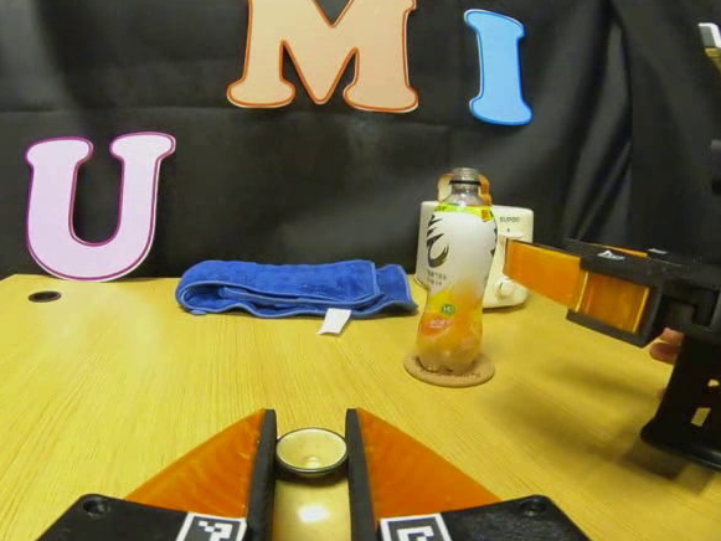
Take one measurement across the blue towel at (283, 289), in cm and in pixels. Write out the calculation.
True size ≈ 39.2 cm
Edges: (176, 290), (410, 288)
Size in the image = √((410 − 176)² + (290 − 288)²) = 234 px
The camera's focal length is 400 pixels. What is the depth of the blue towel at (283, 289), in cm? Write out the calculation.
Depth = focal length × true size / size in the image = 400 × 39.2 / 234 = 67.0 cm
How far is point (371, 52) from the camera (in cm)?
76.0
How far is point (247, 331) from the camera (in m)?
0.49
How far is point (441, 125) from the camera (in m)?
0.84
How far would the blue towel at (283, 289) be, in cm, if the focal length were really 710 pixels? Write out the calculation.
Depth = focal length × true size / size in the image = 710 × 39.2 / 234 = 118.9 cm
